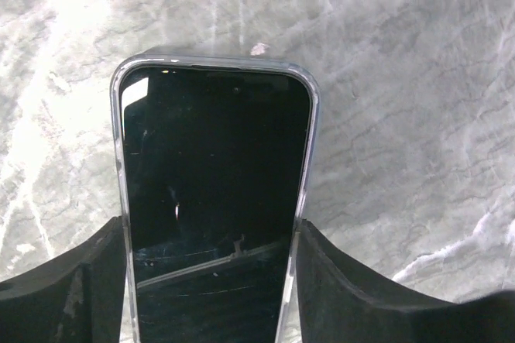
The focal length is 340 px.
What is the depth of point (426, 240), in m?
0.153
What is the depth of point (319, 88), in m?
0.127
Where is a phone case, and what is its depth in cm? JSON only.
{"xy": [173, 57], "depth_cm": 12.4}
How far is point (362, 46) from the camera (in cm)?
12.1
